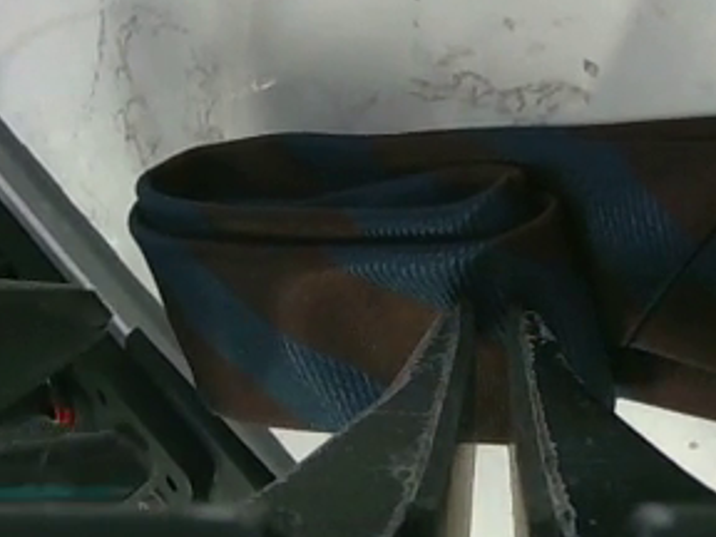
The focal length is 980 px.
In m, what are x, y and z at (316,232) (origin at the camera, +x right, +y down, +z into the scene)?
(-0.006, -0.006, 0.160)

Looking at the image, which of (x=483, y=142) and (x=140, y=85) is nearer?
(x=483, y=142)

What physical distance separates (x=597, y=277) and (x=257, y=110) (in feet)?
0.336

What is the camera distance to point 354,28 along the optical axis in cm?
18.1

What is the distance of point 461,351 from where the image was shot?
12.9cm

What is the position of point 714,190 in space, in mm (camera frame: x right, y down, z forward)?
(47, -10, 122)

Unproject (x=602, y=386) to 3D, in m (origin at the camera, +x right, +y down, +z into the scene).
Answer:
(0.027, 0.013, 0.107)

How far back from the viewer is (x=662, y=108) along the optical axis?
13.6 centimetres

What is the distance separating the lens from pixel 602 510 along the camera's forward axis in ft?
0.252

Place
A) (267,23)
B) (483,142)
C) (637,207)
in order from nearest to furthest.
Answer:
(637,207) → (483,142) → (267,23)

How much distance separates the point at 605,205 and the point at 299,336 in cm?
5.9

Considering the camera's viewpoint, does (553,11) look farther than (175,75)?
No

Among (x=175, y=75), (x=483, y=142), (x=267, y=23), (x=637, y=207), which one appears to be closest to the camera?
(x=637, y=207)

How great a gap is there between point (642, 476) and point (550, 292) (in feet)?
0.197

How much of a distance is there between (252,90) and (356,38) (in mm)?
42

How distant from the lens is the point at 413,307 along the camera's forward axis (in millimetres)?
150

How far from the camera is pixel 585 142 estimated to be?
14.2 centimetres

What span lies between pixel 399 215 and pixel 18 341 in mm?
120

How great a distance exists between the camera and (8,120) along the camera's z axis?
0.337m

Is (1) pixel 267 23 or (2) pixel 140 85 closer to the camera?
(1) pixel 267 23

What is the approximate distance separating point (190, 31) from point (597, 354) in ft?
0.422

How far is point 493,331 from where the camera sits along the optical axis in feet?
0.470

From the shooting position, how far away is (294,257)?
161 millimetres
